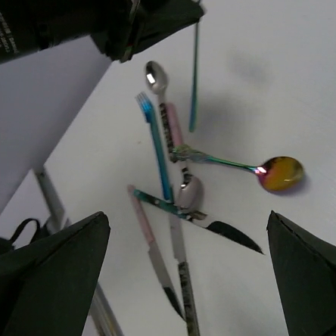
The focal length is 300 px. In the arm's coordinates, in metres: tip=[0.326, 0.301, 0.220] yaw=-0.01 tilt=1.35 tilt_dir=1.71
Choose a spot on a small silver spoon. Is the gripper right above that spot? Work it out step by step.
Small silver spoon: at (157, 76)
Spot straight below the gripper: (303, 269)
Gap right in the picture ≈ -0.199 m
Gap up in the picture ≈ 0.337 m
Picture right, in the arm's axes = (cos(yaw), sin(yaw)) = (cos(-0.01), sin(-0.01)) = (1.000, -0.010)
Picture up, in the arm's axes = (-sin(yaw), cos(yaw)) = (0.010, 1.000)
Move = gap right × picture right + gap up × picture up = -0.199 × (1.000, -0.010) + 0.337 × (0.010, 1.000) = (-0.196, 0.339) m
Goal = tip + move = (0.326, 0.301) + (-0.196, 0.339) = (0.130, 0.640) m
Distance to move = √((-0.196)² + 0.339²) = 0.392 m
Lined up (within 0.02 m)? 0.392 ≥ 0.02, so no
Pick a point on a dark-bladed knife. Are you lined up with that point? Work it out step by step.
Dark-bladed knife: at (235, 236)
Spot straight below the gripper: (303, 269)
Gap right in the picture ≈ -0.076 m
Gap up in the picture ≈ 0.043 m
Picture right, in the arm's axes = (cos(yaw), sin(yaw)) = (cos(-0.01), sin(-0.01)) = (1.000, -0.010)
Picture up, in the arm's axes = (-sin(yaw), cos(yaw)) = (0.010, 1.000)
Move = gap right × picture right + gap up × picture up = -0.076 × (1.000, -0.010) + 0.043 × (0.010, 1.000) = (-0.076, 0.044) m
Goal = tip + move = (0.326, 0.301) + (-0.076, 0.044) = (0.250, 0.345) m
Distance to move = √((-0.076)² + 0.044²) = 0.088 m
Lined up (within 0.02 m)? 0.088 ≥ 0.02, so no
